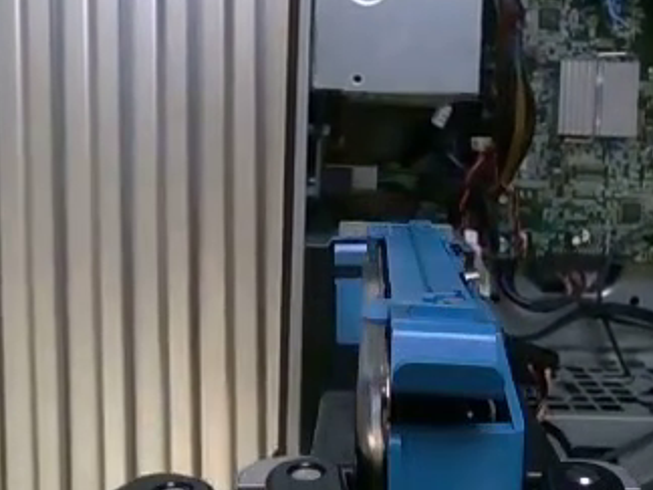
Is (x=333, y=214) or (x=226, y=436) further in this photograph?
(x=226, y=436)

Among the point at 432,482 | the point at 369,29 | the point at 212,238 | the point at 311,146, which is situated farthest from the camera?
the point at 212,238

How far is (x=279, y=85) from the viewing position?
46.0 centimetres

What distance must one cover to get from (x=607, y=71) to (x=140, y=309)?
303 millimetres

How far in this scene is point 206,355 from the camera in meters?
0.488

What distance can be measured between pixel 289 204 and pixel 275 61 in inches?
7.11

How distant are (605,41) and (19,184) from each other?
34.8 cm

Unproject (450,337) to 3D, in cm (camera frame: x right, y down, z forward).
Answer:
(2.1, 1.5, 13.3)

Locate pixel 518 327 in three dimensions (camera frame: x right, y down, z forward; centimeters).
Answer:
(11.0, 4.7, 45.3)

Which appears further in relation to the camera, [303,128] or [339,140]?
[339,140]

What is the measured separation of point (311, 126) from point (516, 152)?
0.114 meters

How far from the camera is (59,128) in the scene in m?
0.470

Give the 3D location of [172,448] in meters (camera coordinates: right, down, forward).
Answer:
(-0.093, 0.123, 0.497)

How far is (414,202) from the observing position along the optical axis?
389 mm

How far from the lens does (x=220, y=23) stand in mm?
456

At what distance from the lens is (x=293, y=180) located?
0.300 metres

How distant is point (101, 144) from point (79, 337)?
0.383 ft

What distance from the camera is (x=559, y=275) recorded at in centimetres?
44.6

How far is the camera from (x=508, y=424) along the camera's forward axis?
0.129 m

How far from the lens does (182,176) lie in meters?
0.471

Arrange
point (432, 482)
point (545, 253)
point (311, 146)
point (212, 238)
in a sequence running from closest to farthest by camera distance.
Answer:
point (432, 482)
point (311, 146)
point (545, 253)
point (212, 238)

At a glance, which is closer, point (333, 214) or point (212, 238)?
point (333, 214)

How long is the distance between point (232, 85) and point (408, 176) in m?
0.130
